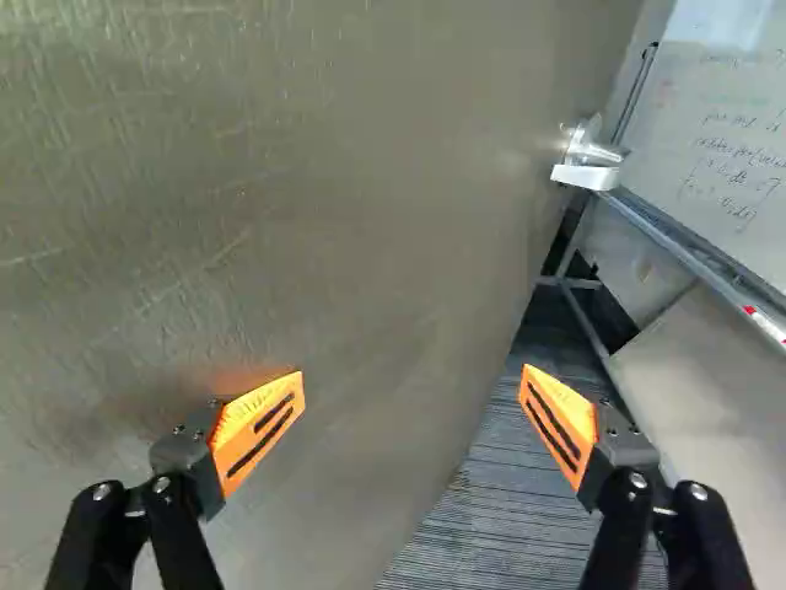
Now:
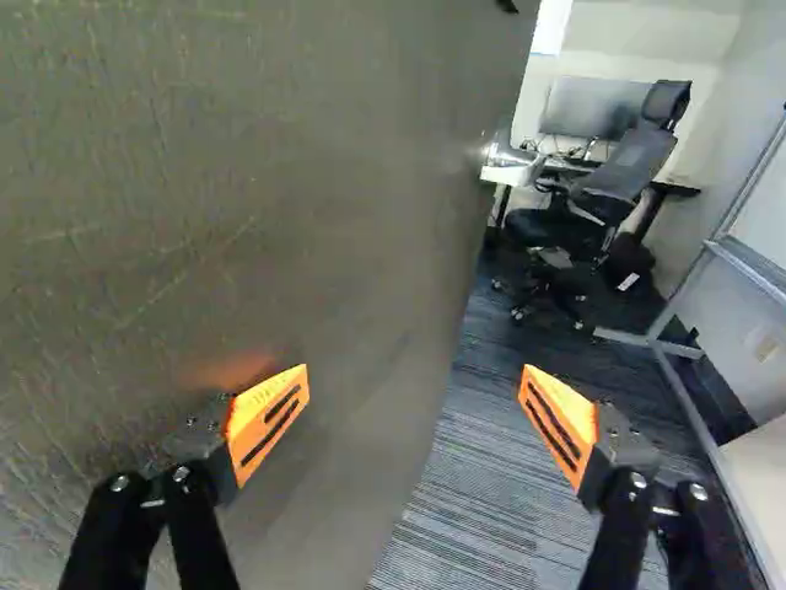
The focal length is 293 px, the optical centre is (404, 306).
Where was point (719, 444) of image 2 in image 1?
[610, 353]
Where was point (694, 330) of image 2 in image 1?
[595, 265]
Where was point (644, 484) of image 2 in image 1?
on the gripper
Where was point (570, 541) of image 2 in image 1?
[495, 445]
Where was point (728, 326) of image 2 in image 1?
[617, 258]
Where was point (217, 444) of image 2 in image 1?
on the gripper
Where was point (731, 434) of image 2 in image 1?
[620, 344]
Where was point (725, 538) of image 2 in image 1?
on the gripper
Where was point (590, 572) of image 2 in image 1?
on the gripper
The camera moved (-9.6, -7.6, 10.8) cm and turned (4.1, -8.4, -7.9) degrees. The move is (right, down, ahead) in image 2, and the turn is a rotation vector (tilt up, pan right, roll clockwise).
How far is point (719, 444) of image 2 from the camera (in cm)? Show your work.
Same point in image 1: (610, 353)
Lens distortion: too large to triangulate
Depth: about 117.2 cm
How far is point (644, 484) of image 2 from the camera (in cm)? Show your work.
Same point in image 1: it moves with the camera, so can't triangulate
Depth: about 10.3 cm
